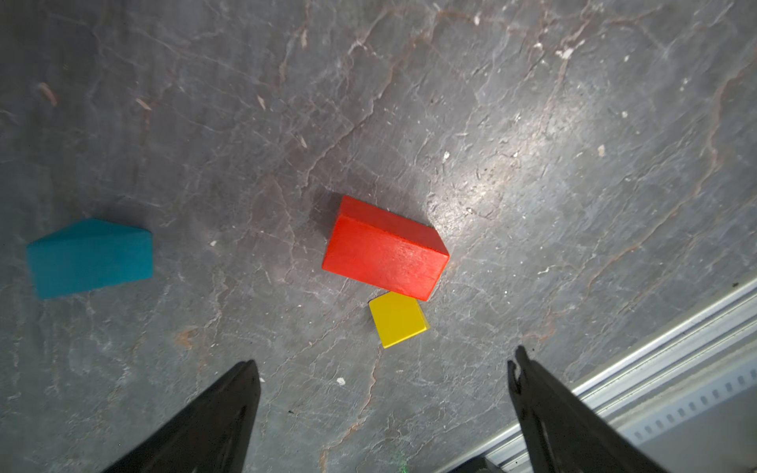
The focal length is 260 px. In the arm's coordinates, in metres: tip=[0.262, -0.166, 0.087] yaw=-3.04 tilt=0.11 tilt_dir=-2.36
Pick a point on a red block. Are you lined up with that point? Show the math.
Red block: at (385, 249)
Going straight down, the gripper lands at: (371, 266)
Offset right in the picture: about 0.006 m
Offset up in the picture: about 0.023 m
Picture right, in the arm's axes = (cos(yaw), sin(yaw)) = (cos(-3.04), sin(-3.04)) = (-0.995, -0.101)
Picture up, in the arm's axes = (-sin(yaw), cos(yaw)) = (0.101, -0.995)
Move = offset right * picture right + offset up * picture up = 0.006 * (-0.995, -0.101) + 0.023 * (0.101, -0.995) = (-0.004, -0.023) m
New position = tip + move = (0.262, -0.166) + (-0.004, -0.023) = (0.258, -0.189) m
Distance to move = sqrt((-0.004)^2 + (-0.023)^2) = 0.023 m
Lined up (within 0.02 m)? 0.023 >= 0.02, so no
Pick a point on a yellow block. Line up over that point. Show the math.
Yellow block: at (398, 318)
Going straight down, the gripper lands at: (371, 266)
Offset right in the picture: about 0.017 m
Offset up in the picture: about -0.032 m
Picture right, in the arm's axes = (cos(yaw), sin(yaw)) = (cos(-3.04), sin(-3.04)) = (-0.995, -0.101)
Picture up, in the arm's axes = (-sin(yaw), cos(yaw)) = (0.101, -0.995)
Move = offset right * picture right + offset up * picture up = 0.017 * (-0.995, -0.101) + (-0.032) * (0.101, -0.995) = (-0.020, 0.030) m
New position = tip + move = (0.262, -0.166) + (-0.020, 0.030) = (0.242, -0.136) m
Distance to move = sqrt((-0.020)^2 + 0.030^2) = 0.036 m
Already lined up (within 0.02 m)? 0.036 >= 0.02, so no
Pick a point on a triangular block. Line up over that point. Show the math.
Triangular block: at (90, 255)
Going straight down, the gripper lands at: (371, 266)
Offset right in the picture: about -0.139 m
Offset up in the picture: about 0.023 m
Picture right, in the arm's axes = (cos(yaw), sin(yaw)) = (cos(-3.04), sin(-3.04)) = (-0.995, -0.101)
Picture up, in the arm's axes = (-sin(yaw), cos(yaw)) = (0.101, -0.995)
Move = offset right * picture right + offset up * picture up = -0.139 * (-0.995, -0.101) + 0.023 * (0.101, -0.995) = (0.141, -0.009) m
New position = tip + move = (0.262, -0.166) + (0.141, -0.009) = (0.403, -0.175) m
Distance to move = sqrt(0.141^2 + (-0.009)^2) = 0.141 m
Already lined up (within 0.02 m)? 0.141 >= 0.02, so no
